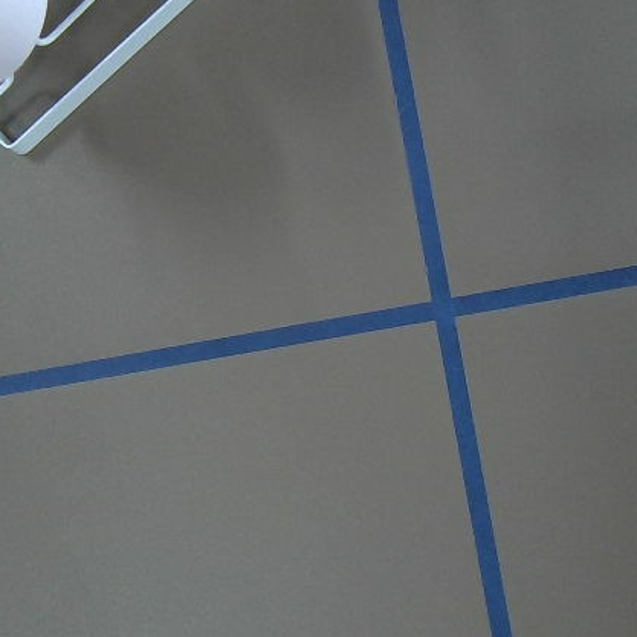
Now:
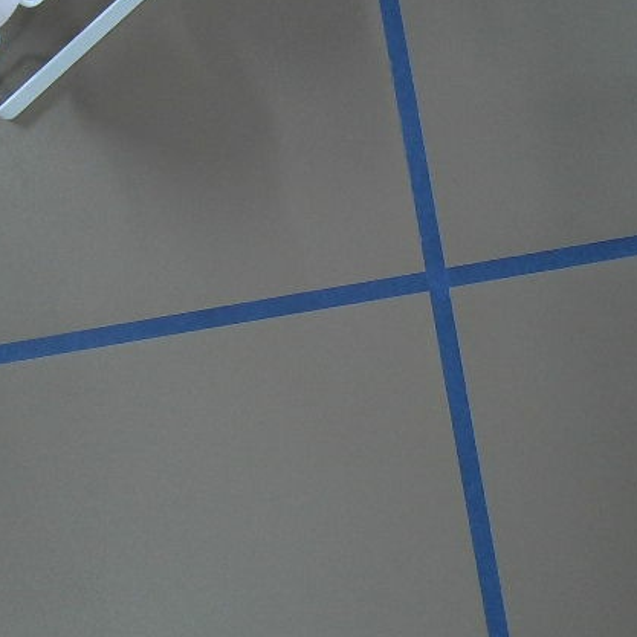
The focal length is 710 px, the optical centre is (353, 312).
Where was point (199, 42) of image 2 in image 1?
[208, 77]
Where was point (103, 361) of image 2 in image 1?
[114, 390]
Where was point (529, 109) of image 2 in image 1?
[532, 141]
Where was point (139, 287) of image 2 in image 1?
[150, 318]
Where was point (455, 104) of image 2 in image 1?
[460, 136]
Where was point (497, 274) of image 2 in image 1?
[502, 303]
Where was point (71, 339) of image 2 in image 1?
[83, 369]
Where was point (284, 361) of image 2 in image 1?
[293, 390]
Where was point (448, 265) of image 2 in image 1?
[453, 294]
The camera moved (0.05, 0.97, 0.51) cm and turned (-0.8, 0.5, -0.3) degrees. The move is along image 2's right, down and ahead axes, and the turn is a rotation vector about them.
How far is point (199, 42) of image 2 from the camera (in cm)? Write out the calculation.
In image 1: (208, 77)
Lens distortion: small
Without the rotation = (208, 77) rotated by (0.8, -0.5, 0.3) degrees = (202, 65)
Parallax in y = 65 - 42 = 23 px
Pixels from centre = 65 - 312 = -247 px
Depth = (focal length * move down - pixels from centre * move ahead) / parallax = (710 * 0.97 - (-247) * 0.51) / 23 = (688.7 - (-125.97)) / 23 = 814.67 / 23 = 35.4 cm
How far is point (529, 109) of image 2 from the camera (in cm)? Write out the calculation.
In image 1: (532, 141)
Lens distortion: small
Without the rotation = (532, 141) rotated by (0.8, -0.5, 0.3) degrees = (527, 132)
Parallax in y = 132 - 109 = 23 px
Pixels from centre = 132 - 312 = -180 px
Depth = (focal length * move down - pixels from centre * move ahead) / parallax = (710 * 0.97 - (-180) * 0.51) / 23 = (688.7 - (-91.8)) / 23 = 780.5 / 23 = 33.9 cm
